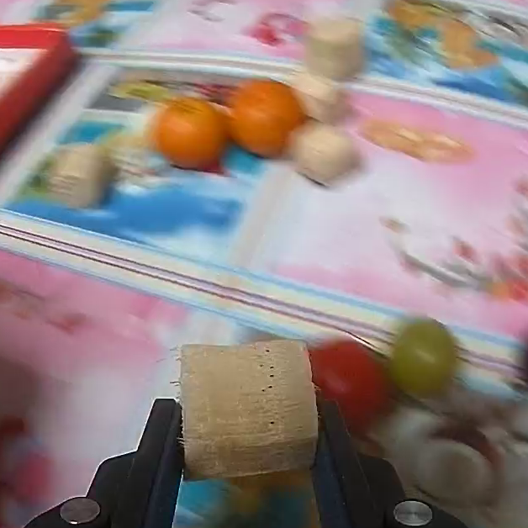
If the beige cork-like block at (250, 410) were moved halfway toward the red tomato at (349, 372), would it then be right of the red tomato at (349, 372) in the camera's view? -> No
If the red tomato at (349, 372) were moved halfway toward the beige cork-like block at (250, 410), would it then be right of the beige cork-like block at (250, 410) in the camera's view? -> Yes
